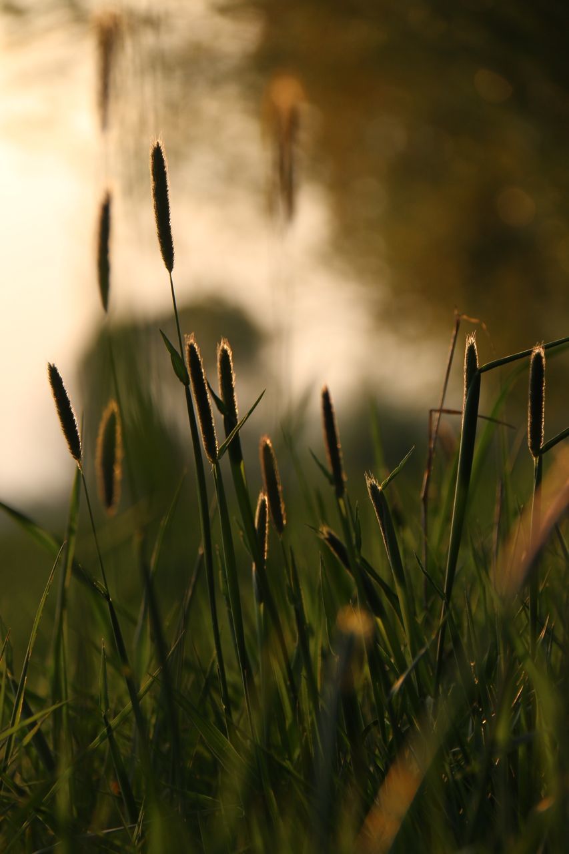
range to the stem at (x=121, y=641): 19.3 in
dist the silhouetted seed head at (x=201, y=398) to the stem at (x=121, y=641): 4.6 in
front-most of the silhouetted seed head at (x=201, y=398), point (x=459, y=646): the silhouetted seed head at (x=201, y=398)
